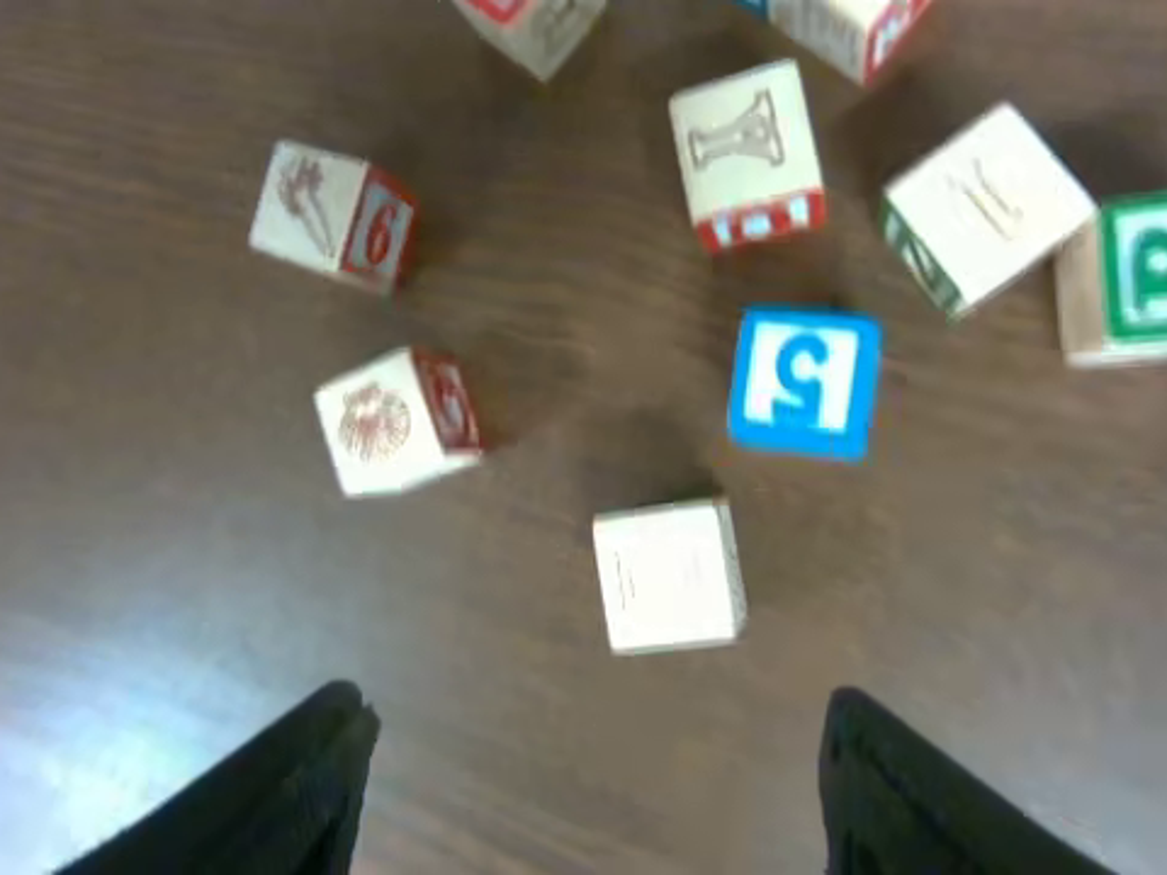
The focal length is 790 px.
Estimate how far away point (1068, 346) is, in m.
0.184
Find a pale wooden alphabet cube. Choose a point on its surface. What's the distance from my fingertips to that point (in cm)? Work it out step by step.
Where the fingertips would meet: at (587, 724), depth: about 9.5 cm
Pale wooden alphabet cube: at (397, 416), depth: about 20.3 cm
Ahead = object depth - fingertip depth = 20.3 - 9.5 = 10.8 cm
Right of the fingertips: about -4.9 cm
Down from the fingertips: about -4.0 cm
Distance = sqrt(ahead^2 + right^2 + down^2) = sqrt(10.8^2 + (-4.9)^2 + (-4.0)^2) = 12.5 cm
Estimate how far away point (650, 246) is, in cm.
21.8
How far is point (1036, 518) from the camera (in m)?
0.189
